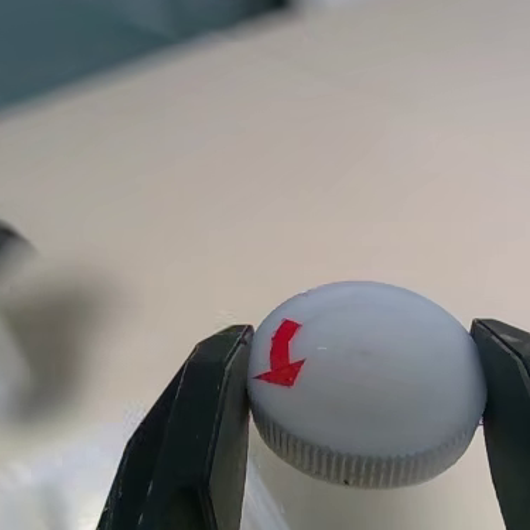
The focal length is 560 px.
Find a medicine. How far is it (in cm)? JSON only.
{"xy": [369, 386], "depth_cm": 10.9}
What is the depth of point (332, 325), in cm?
12.0
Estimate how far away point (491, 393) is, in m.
0.114
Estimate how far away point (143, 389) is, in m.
0.323
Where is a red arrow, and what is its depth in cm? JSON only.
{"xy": [284, 372], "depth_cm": 11.3}
